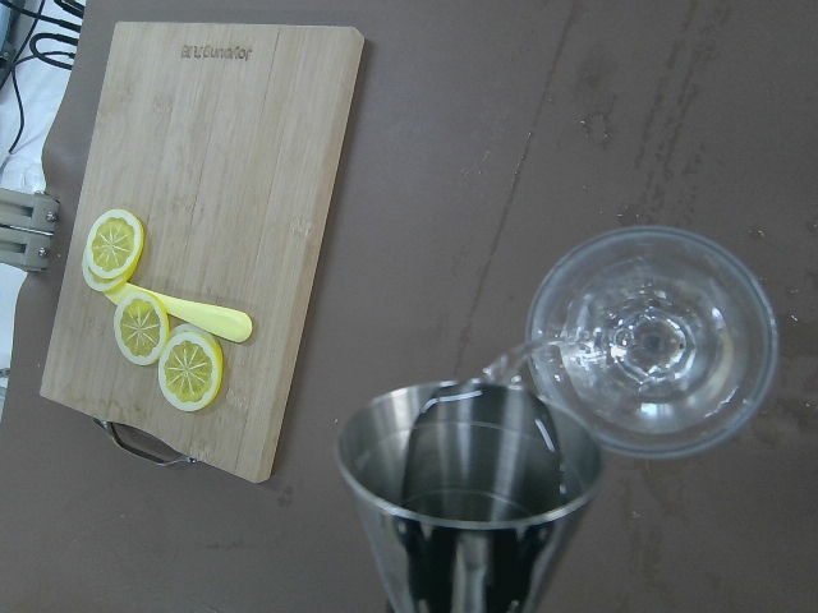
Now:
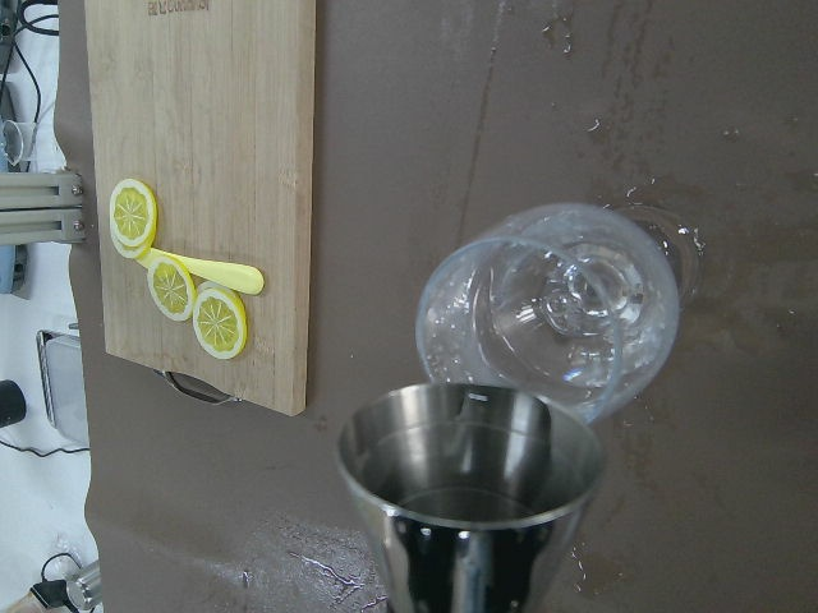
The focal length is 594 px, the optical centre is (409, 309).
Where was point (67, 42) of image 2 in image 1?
[81, 73]
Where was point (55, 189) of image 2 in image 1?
[29, 211]
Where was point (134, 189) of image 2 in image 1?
[123, 220]
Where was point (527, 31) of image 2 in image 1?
[566, 119]
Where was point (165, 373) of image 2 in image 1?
[106, 424]
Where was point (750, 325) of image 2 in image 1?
[769, 416]
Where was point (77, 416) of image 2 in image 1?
out of view
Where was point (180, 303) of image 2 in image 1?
[148, 345]
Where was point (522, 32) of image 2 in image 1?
[561, 120]
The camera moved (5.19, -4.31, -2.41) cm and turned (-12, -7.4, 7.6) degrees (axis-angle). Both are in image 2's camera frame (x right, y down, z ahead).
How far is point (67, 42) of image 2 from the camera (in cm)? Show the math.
In image 1: (81, 73)
Lens distortion: small
Without the rotation = (81, 73) rotated by (12, 7.4, -7.6) degrees = (111, -19)
Shift in y = -19 - 42 = -61 px
Pixels from centre = -19 - 309 = -328 px
Depth = (focal length × move down - pixels from centre × move ahead) / shift = (594 × (-4.31) - (-328) × (-2.41)) / (-61) = (-2560.14 - 790.48) / (-61) = -3350.62 / (-61) = 54.9 cm
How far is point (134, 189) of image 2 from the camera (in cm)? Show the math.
In image 1: (123, 220)
Lens distortion: small
Without the rotation = (123, 220) rotated by (12, 7.4, -7.6) degrees = (184, 130)
Shift in y = 130 - 189 = -59 px
Pixels from centre = 130 - 309 = -179 px
Depth = (focal length × move down - pixels from centre × move ahead) / shift = (594 × (-4.31) - (-179) × (-2.41)) / (-59) = (-2560.14 - 431.39) / (-59) = -2991.53 / (-59) = 50.7 cm
